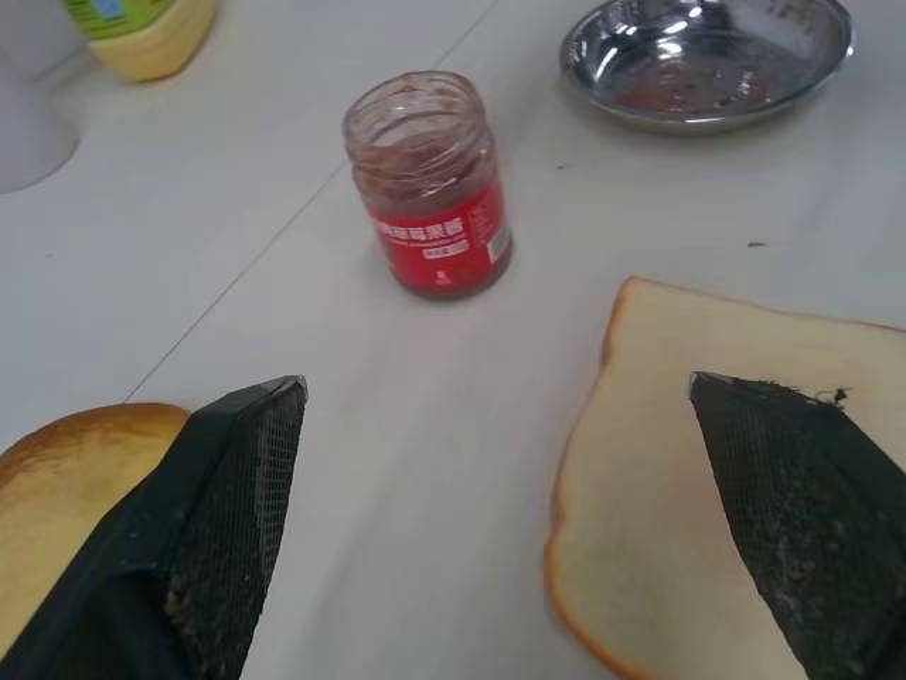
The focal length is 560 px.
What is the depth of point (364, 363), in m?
0.24
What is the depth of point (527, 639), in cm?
16.5
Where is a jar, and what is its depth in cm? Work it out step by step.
Location: (432, 184)
Opposite edges: (397, 77), (469, 295)
Span in pixels = √((469 - 397)² + (295 - 77)²) = 230 px
Actual span ≈ 9.0 cm
Distance = focal length · actual span / span in pixels = 560 · 9.0 / 230 = 21.9 cm
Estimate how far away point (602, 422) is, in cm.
18.6
